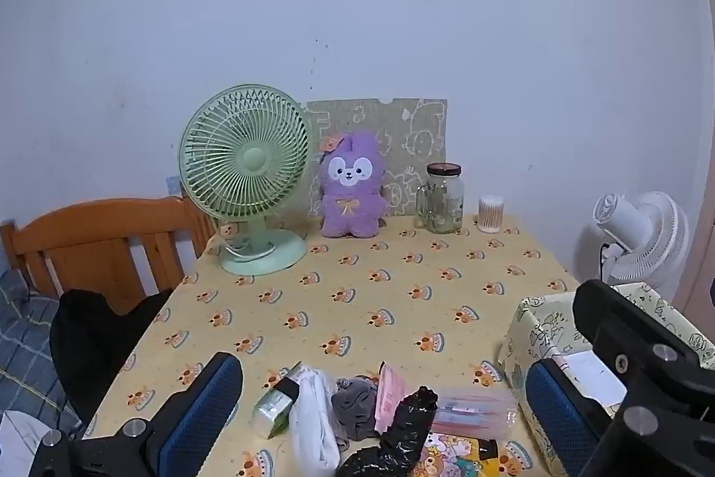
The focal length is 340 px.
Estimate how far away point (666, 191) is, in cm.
86.3
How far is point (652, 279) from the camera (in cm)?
65.1
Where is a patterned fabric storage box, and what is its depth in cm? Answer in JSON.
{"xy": [546, 314], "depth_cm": 32.8}
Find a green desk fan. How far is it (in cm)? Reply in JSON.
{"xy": [243, 148], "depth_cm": 45.1}
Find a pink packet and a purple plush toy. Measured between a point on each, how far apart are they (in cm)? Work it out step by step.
Pink packet: pixel (392, 387), depth ≈ 31.8 cm
Purple plush toy: pixel (351, 171), depth ≈ 68.7 cm
Difference in the image plane ≈ 31.3 cm
Depth difference = 68.7 - 31.8 = 36.9 cm
Straight-line distance = sqrt(difference in the image plane^2 + depth difference^2) = sqrt(31.3^2 + 36.9^2) = 48.4 cm
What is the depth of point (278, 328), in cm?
45.0
